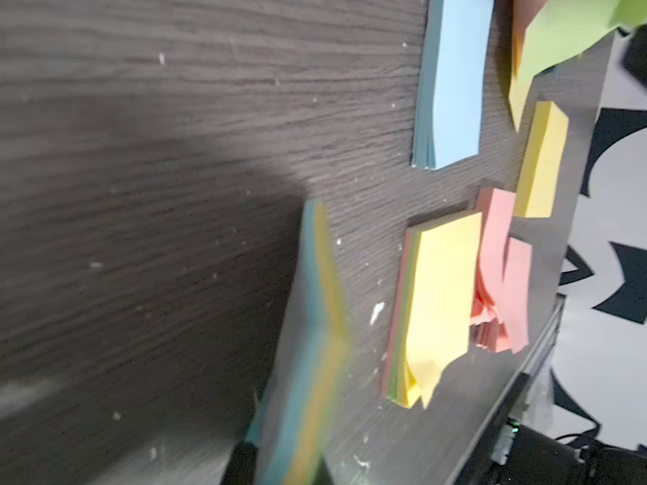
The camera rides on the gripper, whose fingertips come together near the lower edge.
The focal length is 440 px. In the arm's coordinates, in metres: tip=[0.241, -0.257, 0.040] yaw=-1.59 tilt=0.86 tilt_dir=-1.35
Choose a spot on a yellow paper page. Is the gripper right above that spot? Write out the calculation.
Yellow paper page: at (549, 130)
Where the gripper would land: (193, 412)
Gap right in the picture: about 0.309 m
Gap up in the picture: about 0.046 m
Picture right, in the arm's axes = (cos(yaw), sin(yaw)) = (cos(-1.59), sin(-1.59)) = (-0.019, -1.000)
Picture up, in the arm's axes = (-sin(yaw), cos(yaw)) = (1.000, -0.019)
Move = gap right * picture right + gap up * picture up = 0.309 * (-0.019, -1.000) + 0.046 * (1.000, -0.019) = (0.040, -0.310) m
New position = tip + move = (0.241, -0.257) + (0.040, -0.310) = (0.281, -0.567) m
Distance to move = sqrt(0.040^2 + (-0.310)^2) = 0.313 m
Lined up (within 0.02 m)? 0.313 >= 0.02, so no
